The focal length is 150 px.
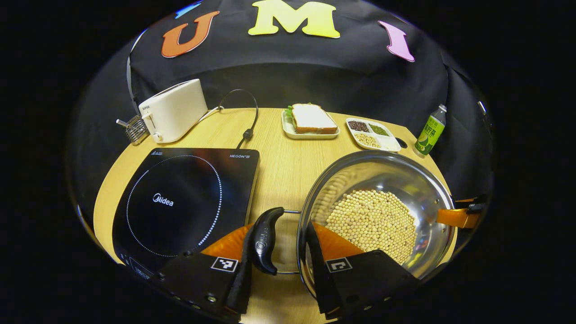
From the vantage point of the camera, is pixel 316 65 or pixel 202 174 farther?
pixel 316 65

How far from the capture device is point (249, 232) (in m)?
0.11

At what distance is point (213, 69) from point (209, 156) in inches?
17.26

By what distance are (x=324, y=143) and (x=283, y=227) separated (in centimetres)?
22.0

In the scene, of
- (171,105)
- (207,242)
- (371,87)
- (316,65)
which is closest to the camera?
(207,242)

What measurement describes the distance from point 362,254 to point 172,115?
0.42 meters

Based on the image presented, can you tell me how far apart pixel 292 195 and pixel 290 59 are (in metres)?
0.48

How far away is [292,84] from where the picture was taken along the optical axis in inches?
17.28

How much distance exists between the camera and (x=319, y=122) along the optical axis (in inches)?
12.10

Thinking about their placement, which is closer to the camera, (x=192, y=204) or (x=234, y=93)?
(x=192, y=204)

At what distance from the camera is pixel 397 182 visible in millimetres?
187

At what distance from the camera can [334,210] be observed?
0.18 meters

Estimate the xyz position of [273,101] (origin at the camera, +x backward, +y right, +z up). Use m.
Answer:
(-0.489, -0.049, 0.266)

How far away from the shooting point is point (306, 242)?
105mm

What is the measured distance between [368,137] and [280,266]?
35.4 cm

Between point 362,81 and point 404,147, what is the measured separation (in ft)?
1.06

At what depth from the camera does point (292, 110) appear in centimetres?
33.8

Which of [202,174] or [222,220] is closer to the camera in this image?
[222,220]

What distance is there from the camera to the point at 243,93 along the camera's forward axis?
456mm

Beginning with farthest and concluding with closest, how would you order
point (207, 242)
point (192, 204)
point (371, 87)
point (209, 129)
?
point (371, 87), point (209, 129), point (192, 204), point (207, 242)

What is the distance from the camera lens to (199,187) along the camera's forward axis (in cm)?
16.2

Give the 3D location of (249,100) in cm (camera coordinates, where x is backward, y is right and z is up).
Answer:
(-47.5, -13.8, 27.4)

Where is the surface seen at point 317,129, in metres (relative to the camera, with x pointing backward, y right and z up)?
(-0.300, 0.068, 0.086)
